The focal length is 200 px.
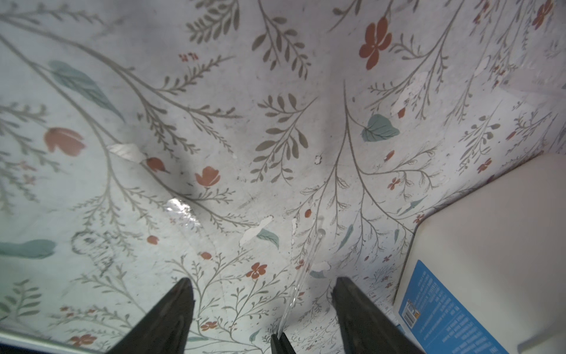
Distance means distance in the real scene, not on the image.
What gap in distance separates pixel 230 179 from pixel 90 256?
84 mm

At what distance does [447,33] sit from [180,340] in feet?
0.626

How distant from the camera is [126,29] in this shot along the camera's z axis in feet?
0.218

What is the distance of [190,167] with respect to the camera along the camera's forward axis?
99 mm

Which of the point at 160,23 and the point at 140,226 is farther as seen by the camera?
the point at 140,226

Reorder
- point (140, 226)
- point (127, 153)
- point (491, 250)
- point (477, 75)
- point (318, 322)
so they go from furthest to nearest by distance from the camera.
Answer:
point (318, 322), point (491, 250), point (477, 75), point (140, 226), point (127, 153)

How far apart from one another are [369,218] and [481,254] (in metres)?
0.099

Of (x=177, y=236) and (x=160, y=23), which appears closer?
(x=160, y=23)

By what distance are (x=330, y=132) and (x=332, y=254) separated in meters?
0.128

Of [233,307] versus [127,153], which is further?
[233,307]

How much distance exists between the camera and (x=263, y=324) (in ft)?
0.744

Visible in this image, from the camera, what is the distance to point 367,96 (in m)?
0.112

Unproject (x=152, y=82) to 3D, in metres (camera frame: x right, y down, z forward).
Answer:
(-0.044, -0.033, 0.076)

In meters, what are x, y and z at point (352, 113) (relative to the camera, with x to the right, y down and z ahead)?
(0.050, -0.034, 0.115)

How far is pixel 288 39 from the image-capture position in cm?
8.4

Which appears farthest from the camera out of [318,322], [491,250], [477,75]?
[318,322]

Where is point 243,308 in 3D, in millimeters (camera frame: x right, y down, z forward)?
(-22, 120, 192)

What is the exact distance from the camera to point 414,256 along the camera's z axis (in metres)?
0.237

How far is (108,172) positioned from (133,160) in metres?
0.012

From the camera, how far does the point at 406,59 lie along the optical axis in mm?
108

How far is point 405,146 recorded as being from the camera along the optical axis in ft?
0.478

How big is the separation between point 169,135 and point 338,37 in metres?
0.087

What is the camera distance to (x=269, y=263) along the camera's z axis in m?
0.167
